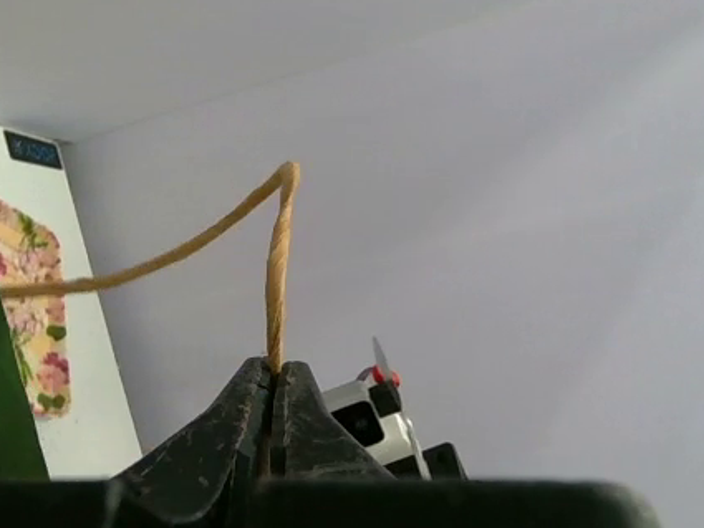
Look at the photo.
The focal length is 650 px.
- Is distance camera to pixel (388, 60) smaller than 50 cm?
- No.
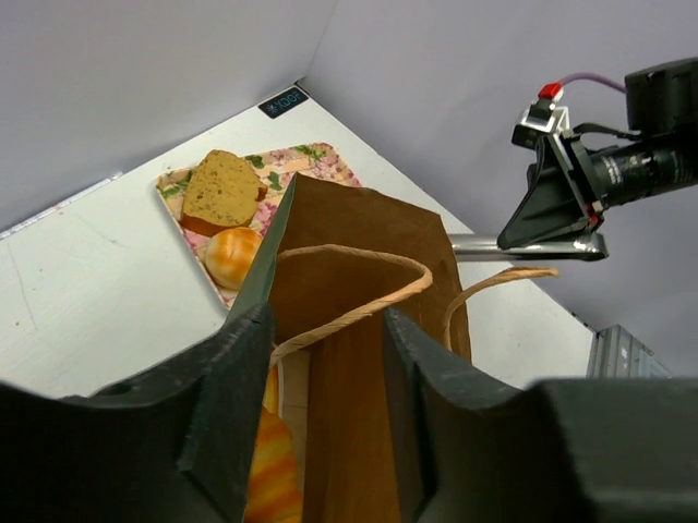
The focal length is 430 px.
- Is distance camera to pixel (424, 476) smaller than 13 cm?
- Yes.
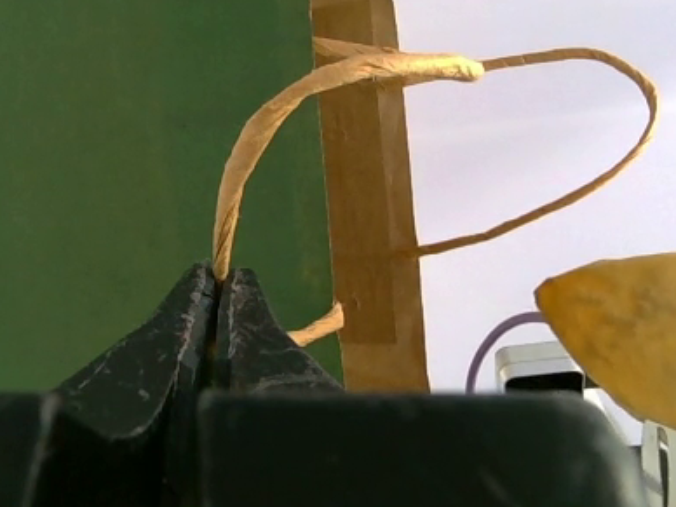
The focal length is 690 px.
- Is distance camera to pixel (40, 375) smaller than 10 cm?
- No.
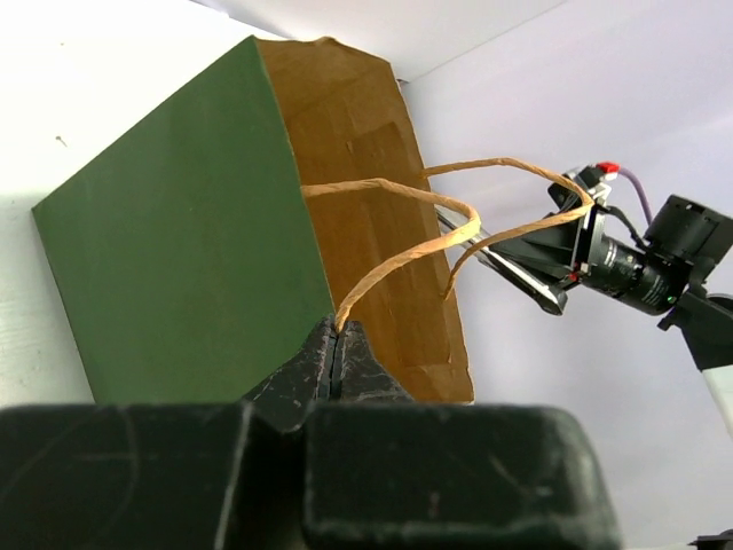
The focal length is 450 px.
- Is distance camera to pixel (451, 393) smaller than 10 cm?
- No.
